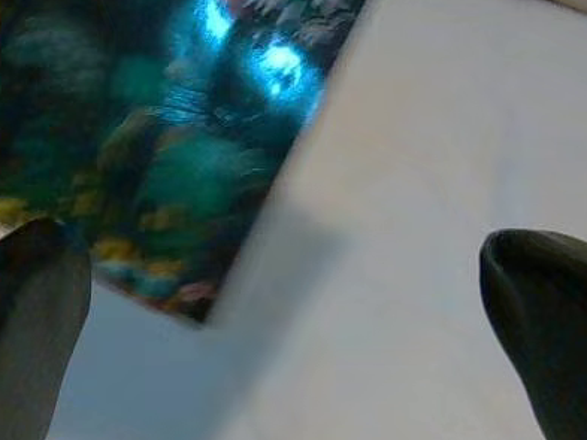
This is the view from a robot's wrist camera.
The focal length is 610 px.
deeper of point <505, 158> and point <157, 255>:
Point <505, 158>
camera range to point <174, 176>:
18.5 centimetres
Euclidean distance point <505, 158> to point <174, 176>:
37.2 centimetres
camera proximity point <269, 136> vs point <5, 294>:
Point <5, 294>
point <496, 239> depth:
10.5 centimetres
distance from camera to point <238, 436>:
24.7 centimetres
